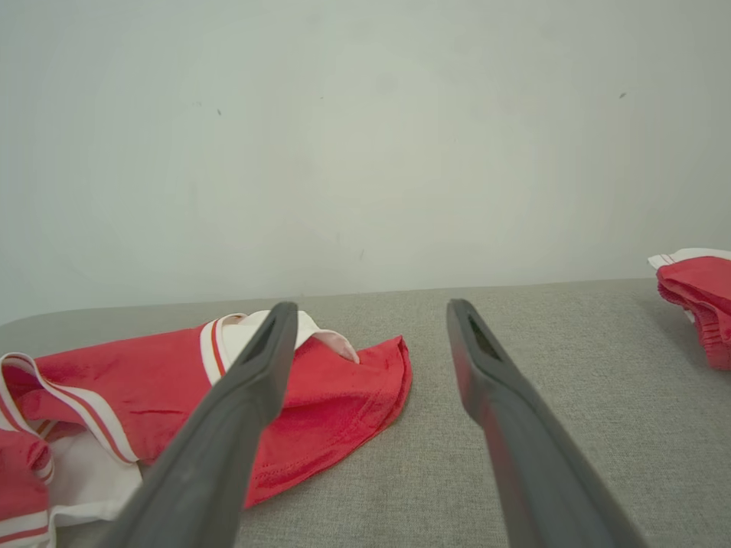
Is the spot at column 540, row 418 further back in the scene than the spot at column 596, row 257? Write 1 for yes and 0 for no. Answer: 0
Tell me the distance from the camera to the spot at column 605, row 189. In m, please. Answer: 0.526
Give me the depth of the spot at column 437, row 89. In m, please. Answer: 0.529
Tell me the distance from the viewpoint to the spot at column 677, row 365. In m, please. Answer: 0.271
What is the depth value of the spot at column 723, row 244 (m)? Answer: 0.515
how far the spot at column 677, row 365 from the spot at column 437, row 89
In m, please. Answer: 0.440
